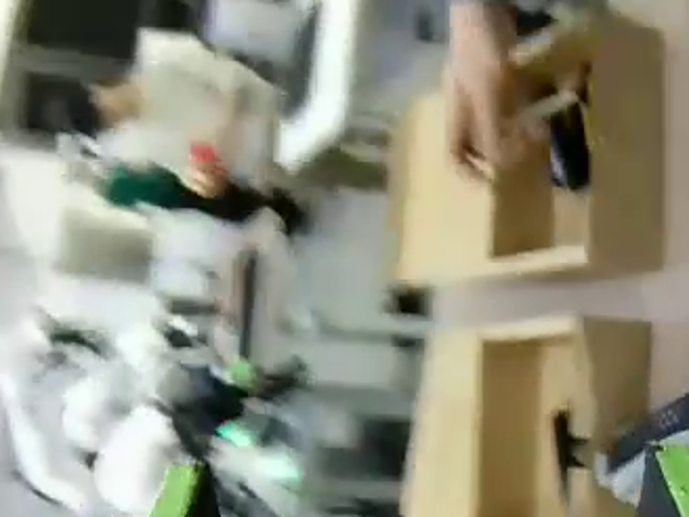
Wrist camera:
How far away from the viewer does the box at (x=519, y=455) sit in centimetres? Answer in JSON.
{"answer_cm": 81.3}
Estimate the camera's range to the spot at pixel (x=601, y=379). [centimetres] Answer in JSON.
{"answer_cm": 64.4}
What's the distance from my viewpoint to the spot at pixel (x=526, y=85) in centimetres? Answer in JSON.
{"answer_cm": 84.2}
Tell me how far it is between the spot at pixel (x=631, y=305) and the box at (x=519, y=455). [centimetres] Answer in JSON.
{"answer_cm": 22.1}
